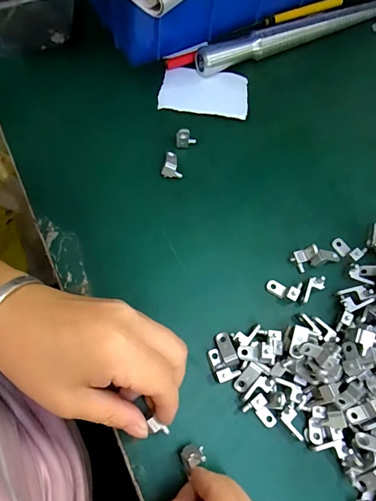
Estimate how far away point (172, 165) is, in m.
0.297
